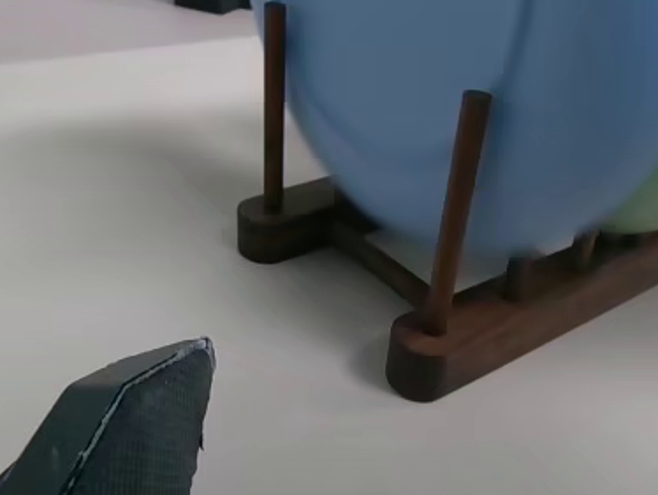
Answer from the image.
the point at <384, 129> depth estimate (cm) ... 22.0
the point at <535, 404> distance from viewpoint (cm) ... 21.4
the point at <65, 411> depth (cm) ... 7.2
